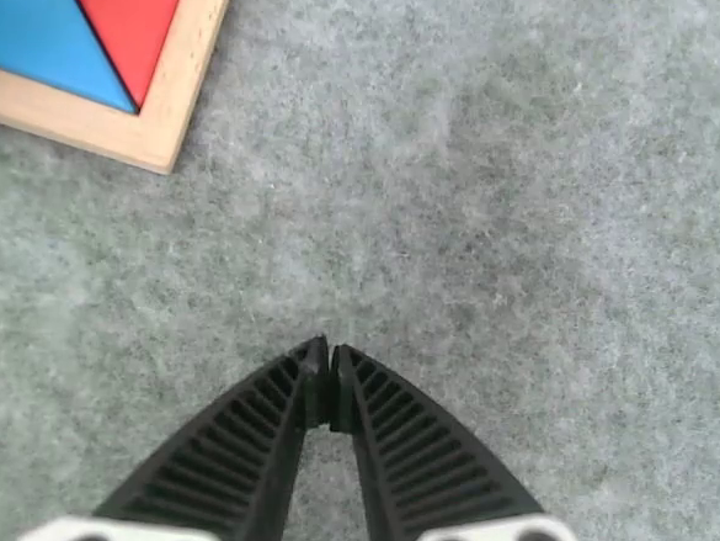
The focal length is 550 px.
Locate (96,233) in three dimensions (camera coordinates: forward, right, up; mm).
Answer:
(129, -60, 8)

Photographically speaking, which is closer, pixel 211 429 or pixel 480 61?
pixel 211 429

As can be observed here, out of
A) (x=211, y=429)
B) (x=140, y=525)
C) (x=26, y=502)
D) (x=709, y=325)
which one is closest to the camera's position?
(x=140, y=525)

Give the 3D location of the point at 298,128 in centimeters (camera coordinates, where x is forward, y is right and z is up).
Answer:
(14.3, -1.6, 3.6)

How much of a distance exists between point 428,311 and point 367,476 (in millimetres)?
60

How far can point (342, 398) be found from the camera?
11.4 centimetres

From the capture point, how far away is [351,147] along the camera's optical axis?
0.480 ft

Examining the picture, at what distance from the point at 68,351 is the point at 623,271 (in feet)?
0.491

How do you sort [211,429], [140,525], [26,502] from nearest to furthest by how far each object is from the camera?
[140,525] < [211,429] < [26,502]

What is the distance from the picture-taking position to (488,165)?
15.6cm

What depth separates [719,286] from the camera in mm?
172

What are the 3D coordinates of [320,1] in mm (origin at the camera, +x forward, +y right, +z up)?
(148, -10, 71)

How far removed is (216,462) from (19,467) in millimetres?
60

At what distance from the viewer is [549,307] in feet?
0.517

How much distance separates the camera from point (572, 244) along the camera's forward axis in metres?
0.161

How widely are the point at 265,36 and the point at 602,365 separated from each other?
130mm

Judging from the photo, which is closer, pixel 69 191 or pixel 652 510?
pixel 69 191

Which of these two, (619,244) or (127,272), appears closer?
(127,272)

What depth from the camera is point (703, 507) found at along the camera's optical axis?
165 millimetres

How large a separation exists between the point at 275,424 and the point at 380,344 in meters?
0.047

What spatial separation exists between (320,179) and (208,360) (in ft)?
0.173

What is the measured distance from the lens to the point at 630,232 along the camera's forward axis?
166 mm

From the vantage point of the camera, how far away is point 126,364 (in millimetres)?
128
